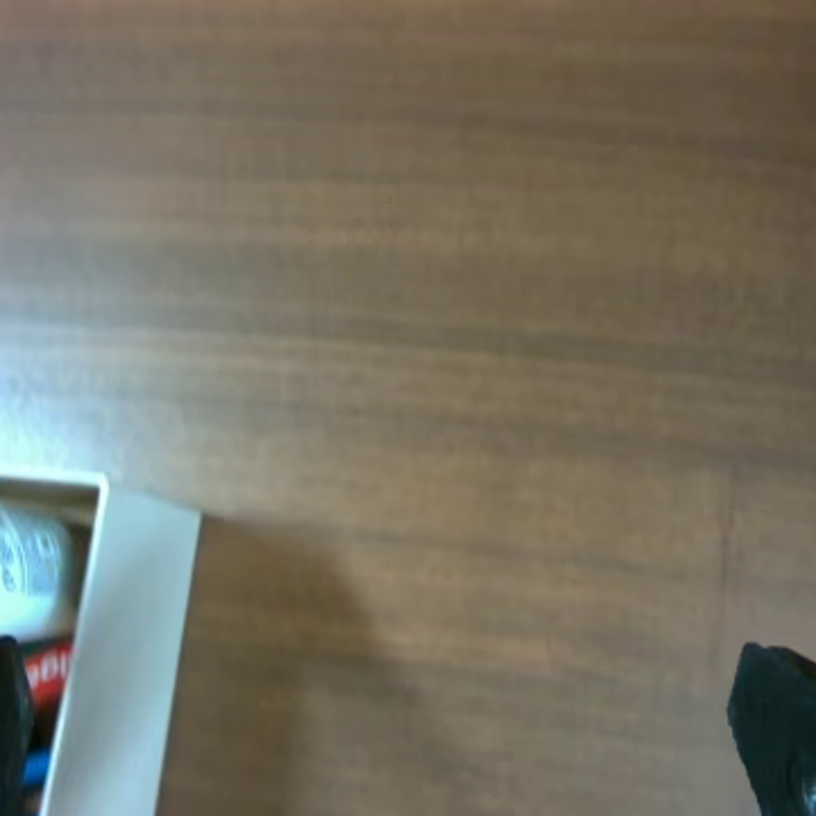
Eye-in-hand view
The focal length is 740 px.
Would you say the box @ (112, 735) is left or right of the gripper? left
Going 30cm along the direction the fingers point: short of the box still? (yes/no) no
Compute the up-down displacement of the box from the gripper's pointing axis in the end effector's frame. 15.9cm down
